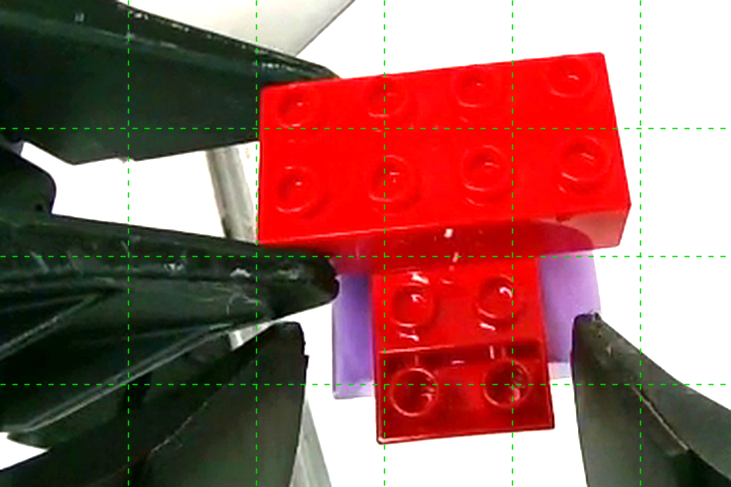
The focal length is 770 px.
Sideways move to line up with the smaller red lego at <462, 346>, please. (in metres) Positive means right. +0.005
